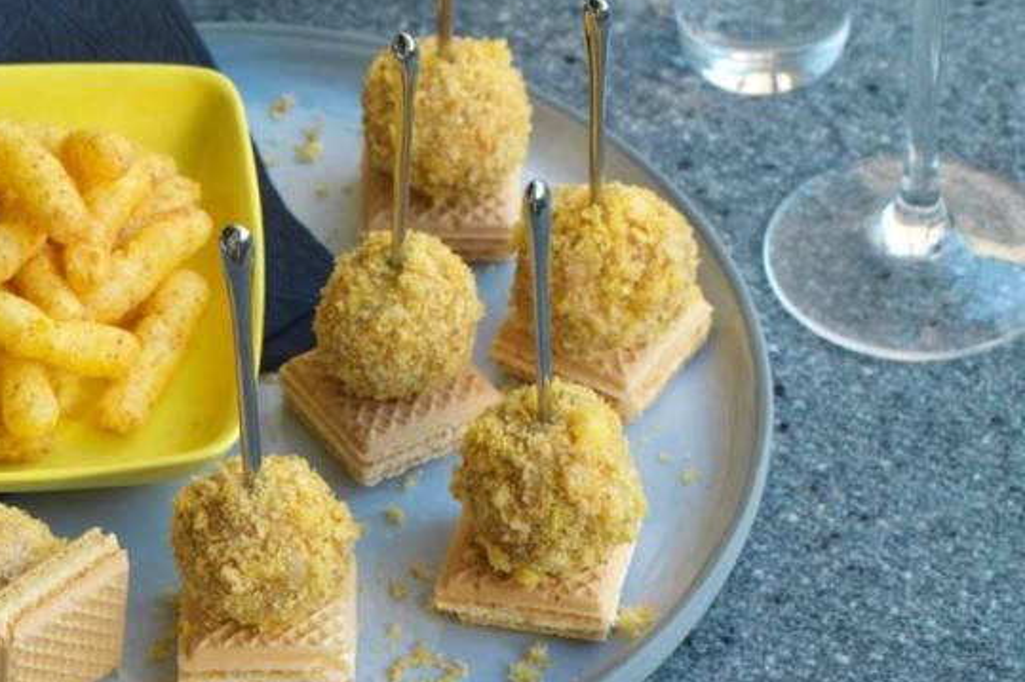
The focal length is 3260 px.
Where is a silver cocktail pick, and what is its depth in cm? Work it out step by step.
Position in the image: (244, 342)
Edge pixels: (234, 225), (250, 487)
Size in the image = √((250 − 234)² + (487 − 225)²) = 262 px
Real size ≈ 5.4 cm
Depth = focal length × real size / size in the image = 3260 × 5.4 / 262 = 67.2 cm
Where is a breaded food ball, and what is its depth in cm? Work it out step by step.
Position in the image: (548, 483)
Edge pixels: (552, 382), (552, 576)
Size in the image = 576 − 382 = 194 px
Real size ≈ 4.2 cm
Depth = focal length × real size / size in the image = 3260 × 4.2 / 194 = 70.6 cm
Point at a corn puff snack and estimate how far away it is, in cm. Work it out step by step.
Position in the image: (156, 350)
Edge pixels: (115, 432), (194, 272)
Size in the image = √((194 − 115)² + (432 − 272)²) = 178 px
Real size ≈ 4.2 cm
Depth = focal length × real size / size in the image = 3260 × 4.2 / 178 = 76.9 cm
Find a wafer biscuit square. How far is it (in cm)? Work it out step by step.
Position in the image: (615, 365)
Edge pixels: (499, 365), (698, 350)
Size in the image = √((698 − 499)² + (365 − 350)²) = 200 px
Real size ≈ 4.7 cm
Depth = focal length × real size / size in the image = 3260 × 4.7 / 200 = 76.6 cm
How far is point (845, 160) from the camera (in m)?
0.869
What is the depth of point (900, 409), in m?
0.789
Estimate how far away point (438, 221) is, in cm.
80.5
